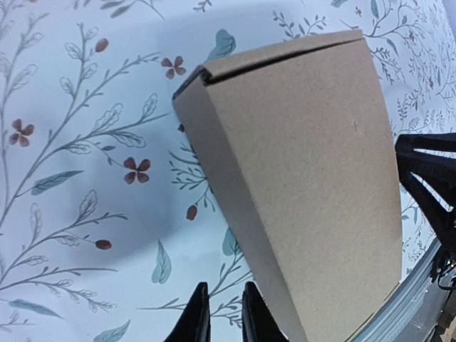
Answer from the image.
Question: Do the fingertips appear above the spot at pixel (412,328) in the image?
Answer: yes

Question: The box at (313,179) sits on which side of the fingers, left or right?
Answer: right

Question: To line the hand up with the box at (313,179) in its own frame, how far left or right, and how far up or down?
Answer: 0.034 m right and 0.044 m up

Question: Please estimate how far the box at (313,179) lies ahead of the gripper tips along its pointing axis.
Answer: 0.019 m

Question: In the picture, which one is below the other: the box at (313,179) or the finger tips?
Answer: the finger tips

